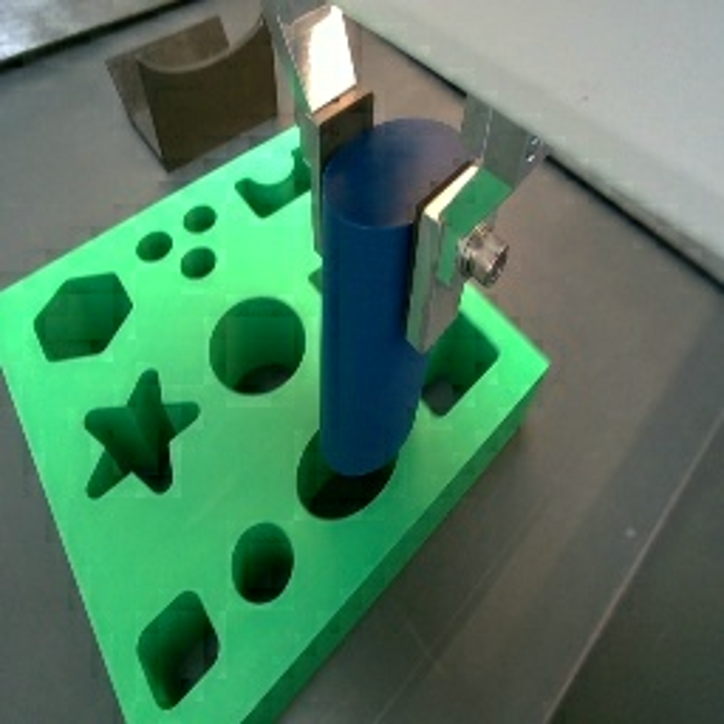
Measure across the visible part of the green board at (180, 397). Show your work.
Real size ~ 24.1 cm
Opposite edges: (40, 273), (386, 581)
Size in pixels = sqrt((386 - 40)**2 + (581 - 273)**2) = 463 px
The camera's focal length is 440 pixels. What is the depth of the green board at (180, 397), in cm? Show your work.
Distance = focal length * real size / size in pixels = 440 * 24.1 / 463 = 22.9 cm
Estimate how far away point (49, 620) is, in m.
0.222
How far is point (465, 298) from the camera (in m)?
0.263
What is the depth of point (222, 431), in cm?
21.8
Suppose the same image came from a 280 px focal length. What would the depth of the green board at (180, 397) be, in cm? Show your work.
Distance = focal length * real size / size in pixels = 280 * 24.1 / 463 = 14.6 cm
